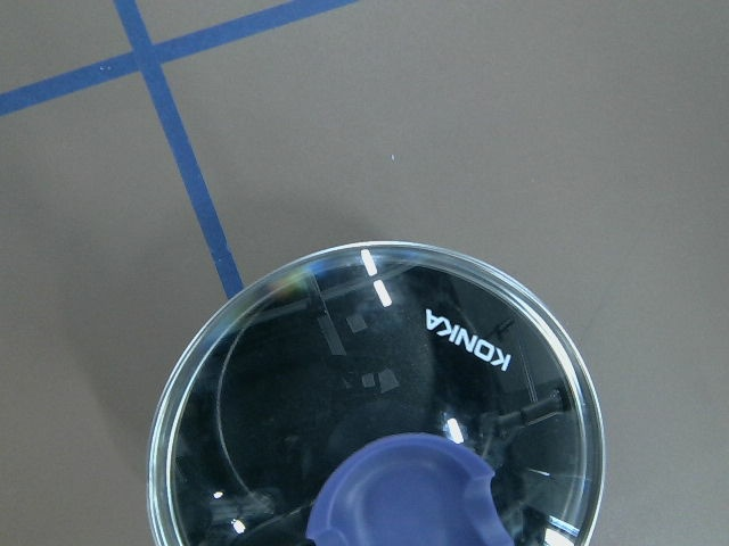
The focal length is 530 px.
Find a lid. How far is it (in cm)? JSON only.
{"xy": [300, 364], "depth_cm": 22.4}
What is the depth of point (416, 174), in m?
0.285
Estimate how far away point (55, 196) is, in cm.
26.3
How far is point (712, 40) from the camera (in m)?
0.302
